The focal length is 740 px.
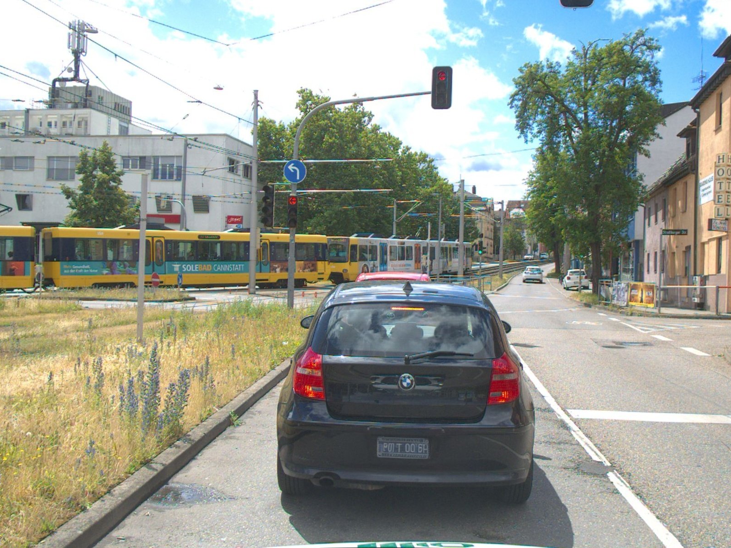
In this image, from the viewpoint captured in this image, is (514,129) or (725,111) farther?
(514,129)

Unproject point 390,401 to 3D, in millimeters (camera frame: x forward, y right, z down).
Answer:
(4312, 150, 708)

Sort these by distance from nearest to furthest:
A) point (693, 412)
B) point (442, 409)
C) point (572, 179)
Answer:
point (442, 409), point (693, 412), point (572, 179)

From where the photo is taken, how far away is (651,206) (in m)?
43.2

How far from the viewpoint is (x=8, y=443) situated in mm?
5047

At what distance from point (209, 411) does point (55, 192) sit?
72.3 metres

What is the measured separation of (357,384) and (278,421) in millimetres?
3223

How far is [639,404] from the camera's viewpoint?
8769 mm

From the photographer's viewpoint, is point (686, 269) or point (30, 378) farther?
point (686, 269)

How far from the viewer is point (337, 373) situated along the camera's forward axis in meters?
4.45

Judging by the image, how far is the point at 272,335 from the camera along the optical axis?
1396cm

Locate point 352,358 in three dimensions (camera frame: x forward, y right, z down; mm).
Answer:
(4494, -83, 490)

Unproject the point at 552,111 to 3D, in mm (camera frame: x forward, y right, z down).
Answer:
(39123, 9963, -8279)

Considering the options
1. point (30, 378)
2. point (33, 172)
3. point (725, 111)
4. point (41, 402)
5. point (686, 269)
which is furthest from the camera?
point (33, 172)

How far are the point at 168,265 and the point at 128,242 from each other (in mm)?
3054

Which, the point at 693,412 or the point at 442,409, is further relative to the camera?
the point at 693,412

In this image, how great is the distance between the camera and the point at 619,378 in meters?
11.0

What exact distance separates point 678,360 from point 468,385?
1005 cm

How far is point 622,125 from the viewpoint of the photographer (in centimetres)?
3629

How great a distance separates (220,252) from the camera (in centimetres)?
4545

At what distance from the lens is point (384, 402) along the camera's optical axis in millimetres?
4362

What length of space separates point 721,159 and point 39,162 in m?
65.2

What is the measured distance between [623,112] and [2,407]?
115 feet
